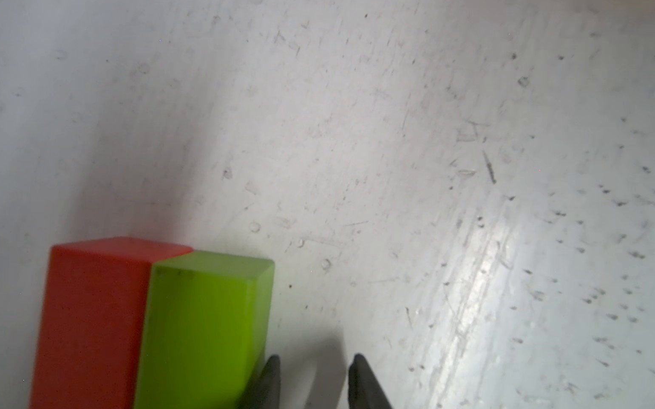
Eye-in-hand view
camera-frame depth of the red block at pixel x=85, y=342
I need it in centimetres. roughly 7.5 cm
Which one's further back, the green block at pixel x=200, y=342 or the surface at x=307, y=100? the surface at x=307, y=100
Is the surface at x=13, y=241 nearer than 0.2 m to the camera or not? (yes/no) yes
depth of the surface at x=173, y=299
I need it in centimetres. roughly 7.5 cm
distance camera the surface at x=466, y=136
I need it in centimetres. roughly 10.7 cm
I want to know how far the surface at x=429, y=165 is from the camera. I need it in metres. roughly 0.106 m
